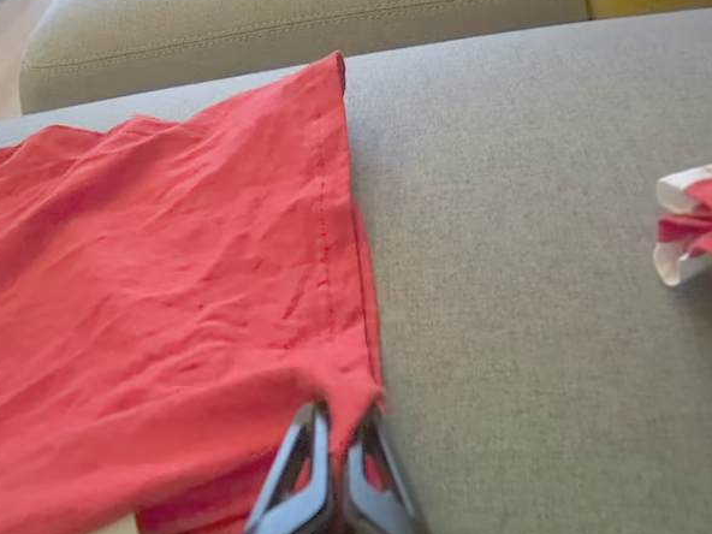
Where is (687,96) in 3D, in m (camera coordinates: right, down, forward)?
(0.153, -0.078, 0.296)

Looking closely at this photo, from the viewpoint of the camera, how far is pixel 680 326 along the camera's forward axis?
0.201 meters

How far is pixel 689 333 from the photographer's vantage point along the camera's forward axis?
199mm

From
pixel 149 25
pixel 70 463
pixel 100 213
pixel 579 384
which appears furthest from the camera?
pixel 149 25

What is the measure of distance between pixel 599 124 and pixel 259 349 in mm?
191

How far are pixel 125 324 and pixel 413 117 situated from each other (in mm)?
181

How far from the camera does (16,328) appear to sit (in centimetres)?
23.7

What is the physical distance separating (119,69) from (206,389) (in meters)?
0.492

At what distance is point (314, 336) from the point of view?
20.7cm

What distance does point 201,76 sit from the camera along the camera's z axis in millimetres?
570

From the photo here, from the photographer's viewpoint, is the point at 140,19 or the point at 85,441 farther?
the point at 140,19

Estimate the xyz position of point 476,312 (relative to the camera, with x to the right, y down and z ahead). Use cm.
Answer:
(4.4, 1.7, 21.8)

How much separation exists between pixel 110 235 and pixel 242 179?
0.064 m

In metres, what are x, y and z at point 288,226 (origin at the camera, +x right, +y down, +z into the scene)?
(-0.028, -0.016, 0.245)

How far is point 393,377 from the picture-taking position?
205mm

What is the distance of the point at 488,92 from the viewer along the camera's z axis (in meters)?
0.328

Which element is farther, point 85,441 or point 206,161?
point 206,161

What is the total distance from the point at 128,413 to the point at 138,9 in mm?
524

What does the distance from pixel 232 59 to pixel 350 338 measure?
0.427 meters

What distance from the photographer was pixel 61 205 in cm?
28.2

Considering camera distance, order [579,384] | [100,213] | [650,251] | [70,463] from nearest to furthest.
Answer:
[70,463] → [579,384] → [650,251] → [100,213]

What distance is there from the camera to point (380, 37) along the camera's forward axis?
0.546 metres

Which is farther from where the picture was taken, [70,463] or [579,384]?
[579,384]
